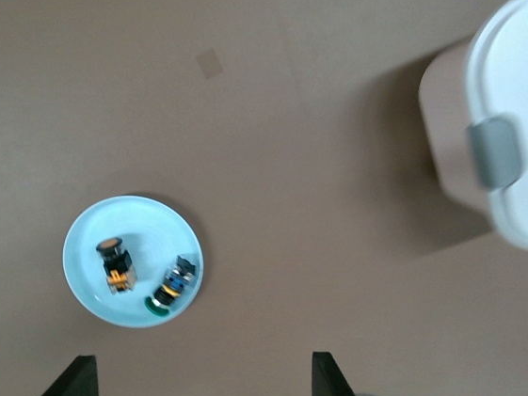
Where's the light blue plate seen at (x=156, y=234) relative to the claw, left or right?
Left
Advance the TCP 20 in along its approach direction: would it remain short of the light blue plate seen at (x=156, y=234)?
No
